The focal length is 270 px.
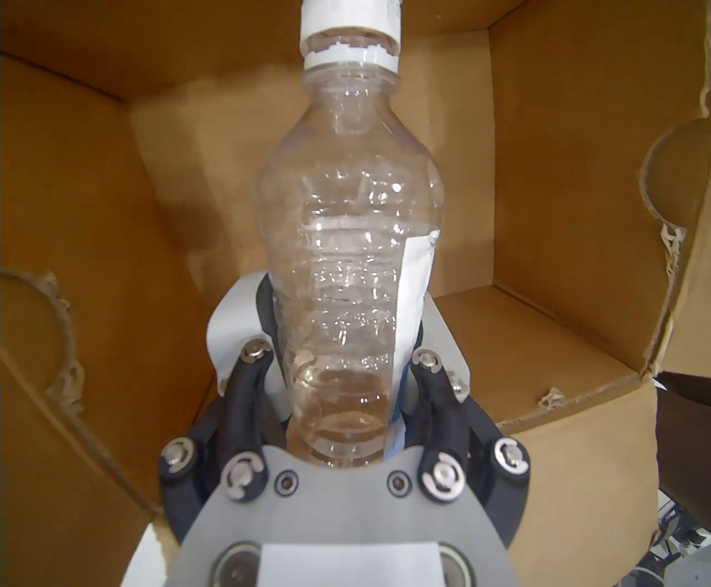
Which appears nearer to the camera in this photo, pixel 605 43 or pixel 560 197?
pixel 605 43

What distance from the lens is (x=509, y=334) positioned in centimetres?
20.7

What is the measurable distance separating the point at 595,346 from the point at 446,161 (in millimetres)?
185

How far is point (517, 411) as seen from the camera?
146 millimetres

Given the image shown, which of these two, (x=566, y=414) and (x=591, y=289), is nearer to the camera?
(x=566, y=414)

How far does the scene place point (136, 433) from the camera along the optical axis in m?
0.133

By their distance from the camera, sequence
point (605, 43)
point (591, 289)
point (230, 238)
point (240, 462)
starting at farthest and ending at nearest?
1. point (230, 238)
2. point (591, 289)
3. point (605, 43)
4. point (240, 462)

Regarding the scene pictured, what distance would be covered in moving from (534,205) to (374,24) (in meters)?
0.201

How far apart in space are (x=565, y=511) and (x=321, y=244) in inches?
7.73

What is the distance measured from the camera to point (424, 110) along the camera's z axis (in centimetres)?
21.4

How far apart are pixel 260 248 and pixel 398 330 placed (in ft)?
0.592

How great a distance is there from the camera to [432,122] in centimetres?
21.8

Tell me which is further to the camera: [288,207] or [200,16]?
[200,16]

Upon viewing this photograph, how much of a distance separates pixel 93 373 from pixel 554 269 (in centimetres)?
29.9

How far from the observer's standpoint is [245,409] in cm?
7.1

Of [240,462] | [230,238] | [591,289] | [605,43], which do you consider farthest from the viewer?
[230,238]

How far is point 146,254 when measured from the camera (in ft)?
0.578

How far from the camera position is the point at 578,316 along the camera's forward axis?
0.188 metres

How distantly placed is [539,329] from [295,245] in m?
0.213

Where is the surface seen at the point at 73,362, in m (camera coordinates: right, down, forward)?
(-0.119, 0.028, 0.108)

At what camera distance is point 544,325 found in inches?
8.23

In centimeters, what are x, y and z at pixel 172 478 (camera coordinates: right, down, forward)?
(-4.1, 4.3, 6.0)

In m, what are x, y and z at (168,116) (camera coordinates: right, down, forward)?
(-0.132, -0.134, 0.187)
